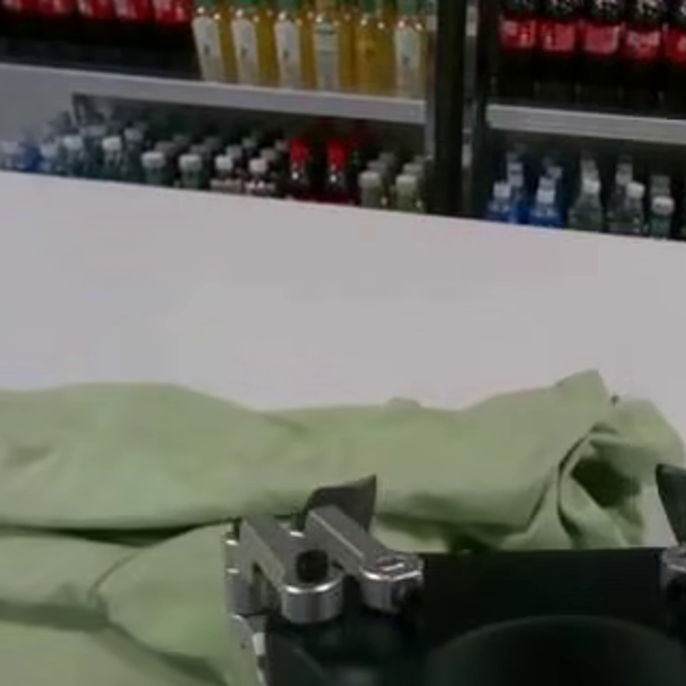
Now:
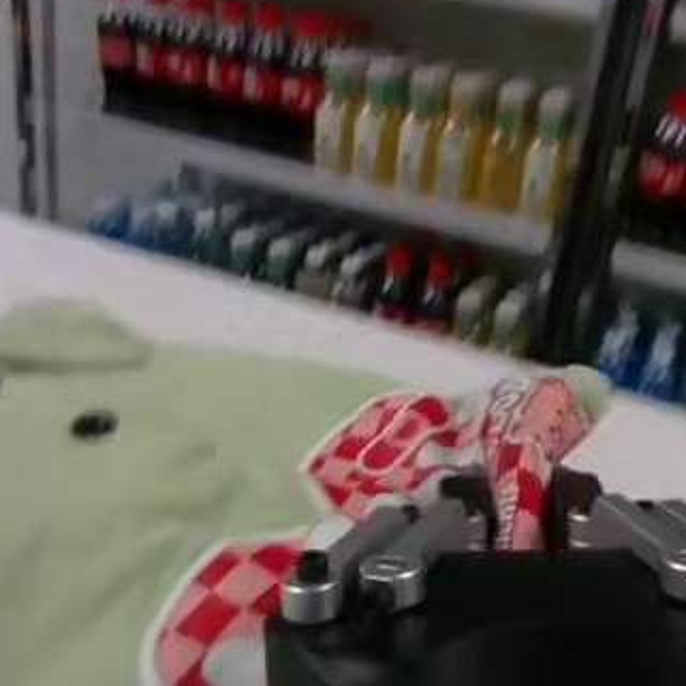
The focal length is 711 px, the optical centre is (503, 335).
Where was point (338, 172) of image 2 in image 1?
[226, 79]
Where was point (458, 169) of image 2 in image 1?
[335, 59]
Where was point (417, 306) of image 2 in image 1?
[325, 192]
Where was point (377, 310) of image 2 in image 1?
[291, 201]
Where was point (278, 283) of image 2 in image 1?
[196, 192]
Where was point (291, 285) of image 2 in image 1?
[208, 192]
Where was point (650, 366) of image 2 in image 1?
[537, 206]
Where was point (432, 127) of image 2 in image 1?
[303, 21]
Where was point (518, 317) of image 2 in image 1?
[416, 186]
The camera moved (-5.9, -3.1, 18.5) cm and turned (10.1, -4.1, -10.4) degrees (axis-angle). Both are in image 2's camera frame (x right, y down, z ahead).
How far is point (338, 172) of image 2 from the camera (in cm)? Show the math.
Same point in image 1: (226, 79)
Lens distortion: small
Without the rotation = (226, 79) rotated by (-10.1, 4.1, 10.4) degrees = (331, 180)
Parallax in y = 180 - 172 = 8 px, too small to triangulate
Depth: about 122.3 cm
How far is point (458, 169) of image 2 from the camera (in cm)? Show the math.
Same point in image 1: (335, 59)
Lens distortion: small
Without the rotation = (335, 59) rotated by (-10.1, 4.1, 10.4) degrees = (433, 178)
Parallax in x = 433 - 458 = -25 px
Pixels from centre = 433 - 503 = -70 px
Depth = (focal length * move right - pixels from centre * move ahead) / parallax = (711 * (-5.9) - (-70) * 18.5) / (-25) = (-4194.9 - (-1295)) / (-25) = -2899.9 / (-25) = 116.0 cm
